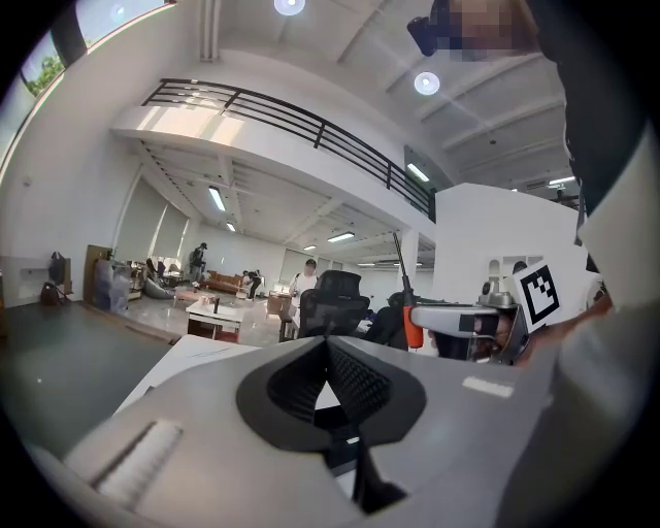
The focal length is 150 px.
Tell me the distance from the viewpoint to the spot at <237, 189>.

Measured from the camera, the spot at <237, 189> is 8.4 ft away.

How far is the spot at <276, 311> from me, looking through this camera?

From the lens, the spot at <276, 311> is about 14.0 ft away.

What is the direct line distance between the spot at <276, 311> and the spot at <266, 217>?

The distance of the spot at <276, 311> from the spot at <266, 217> is about 9.3 ft.

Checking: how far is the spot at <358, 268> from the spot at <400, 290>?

As the crow flies, the spot at <358, 268> to the spot at <400, 290> is 11.0 ft.

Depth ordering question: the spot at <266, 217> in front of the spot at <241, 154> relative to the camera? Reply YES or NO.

NO.

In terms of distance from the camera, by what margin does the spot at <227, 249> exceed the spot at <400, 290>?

The difference in camera distance, the spot at <227, 249> minus the spot at <400, 290>, is 8.0 ft.

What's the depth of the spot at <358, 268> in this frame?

From where the picture was taken, the spot at <358, 268> is about 20.1 ft away.

